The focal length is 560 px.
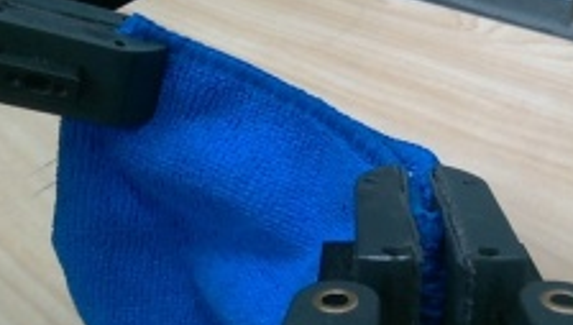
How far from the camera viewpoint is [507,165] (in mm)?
298

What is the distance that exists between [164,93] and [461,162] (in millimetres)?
201

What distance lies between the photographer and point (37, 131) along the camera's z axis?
0.41 metres

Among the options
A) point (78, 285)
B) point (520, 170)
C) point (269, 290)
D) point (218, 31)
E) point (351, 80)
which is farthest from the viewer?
point (218, 31)

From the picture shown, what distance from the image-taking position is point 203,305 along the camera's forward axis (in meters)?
0.16

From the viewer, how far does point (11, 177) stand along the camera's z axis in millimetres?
377

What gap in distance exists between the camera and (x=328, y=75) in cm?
39.5

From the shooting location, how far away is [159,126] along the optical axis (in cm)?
15.7

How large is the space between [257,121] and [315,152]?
0.02m

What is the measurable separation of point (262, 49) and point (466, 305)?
38.2 centimetres

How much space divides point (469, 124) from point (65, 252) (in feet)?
0.79

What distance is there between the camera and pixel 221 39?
1.513 ft

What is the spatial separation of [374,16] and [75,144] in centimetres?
32.8

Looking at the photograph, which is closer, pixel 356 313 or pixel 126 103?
pixel 356 313

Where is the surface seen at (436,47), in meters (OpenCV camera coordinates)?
(0.110, -0.084, 0.397)

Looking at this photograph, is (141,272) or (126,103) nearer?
(126,103)

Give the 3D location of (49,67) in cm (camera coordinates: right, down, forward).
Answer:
(-5.5, -2.2, 14.1)

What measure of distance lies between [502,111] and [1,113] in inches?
13.99

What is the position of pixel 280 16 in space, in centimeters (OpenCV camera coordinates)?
(-0.4, -12.1, 47.0)

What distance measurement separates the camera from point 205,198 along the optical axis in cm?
15.2

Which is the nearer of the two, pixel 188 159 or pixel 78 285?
pixel 188 159

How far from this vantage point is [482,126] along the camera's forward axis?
1.068 ft

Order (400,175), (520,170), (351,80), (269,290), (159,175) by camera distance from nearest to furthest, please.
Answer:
(400,175) < (269,290) < (159,175) < (520,170) < (351,80)
